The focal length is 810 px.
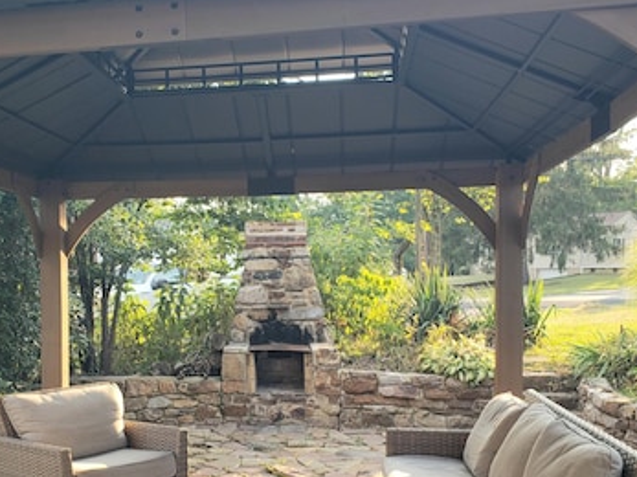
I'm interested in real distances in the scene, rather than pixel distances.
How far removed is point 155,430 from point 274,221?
16.7 ft

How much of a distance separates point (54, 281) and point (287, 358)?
3.58 metres

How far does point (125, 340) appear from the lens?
29.8 ft

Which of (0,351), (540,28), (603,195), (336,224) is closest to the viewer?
(540,28)

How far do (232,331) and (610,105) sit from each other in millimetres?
5374

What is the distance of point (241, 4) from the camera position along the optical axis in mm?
2442

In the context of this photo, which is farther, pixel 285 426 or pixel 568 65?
pixel 285 426

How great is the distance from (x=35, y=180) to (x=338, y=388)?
3.93 metres

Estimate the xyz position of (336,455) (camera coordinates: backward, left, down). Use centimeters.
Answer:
(-680, -15, 184)

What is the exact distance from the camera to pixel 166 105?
217 inches

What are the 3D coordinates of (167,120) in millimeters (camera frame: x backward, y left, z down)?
(-5649, 1065, -836)

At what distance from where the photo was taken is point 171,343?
29.6 feet

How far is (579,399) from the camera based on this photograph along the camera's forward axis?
765 cm

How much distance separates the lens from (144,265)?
8966mm

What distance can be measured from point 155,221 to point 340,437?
11.3 feet

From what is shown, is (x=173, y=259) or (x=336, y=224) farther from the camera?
(x=336, y=224)

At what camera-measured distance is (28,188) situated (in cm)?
567

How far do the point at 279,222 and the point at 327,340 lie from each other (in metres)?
1.48

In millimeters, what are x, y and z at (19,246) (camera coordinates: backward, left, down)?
(-7401, 2839, 73)

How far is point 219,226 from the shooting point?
33.1 feet

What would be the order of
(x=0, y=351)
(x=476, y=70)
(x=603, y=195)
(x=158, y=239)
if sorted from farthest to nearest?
(x=603, y=195)
(x=158, y=239)
(x=0, y=351)
(x=476, y=70)

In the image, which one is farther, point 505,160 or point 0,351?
point 0,351

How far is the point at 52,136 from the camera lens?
527cm
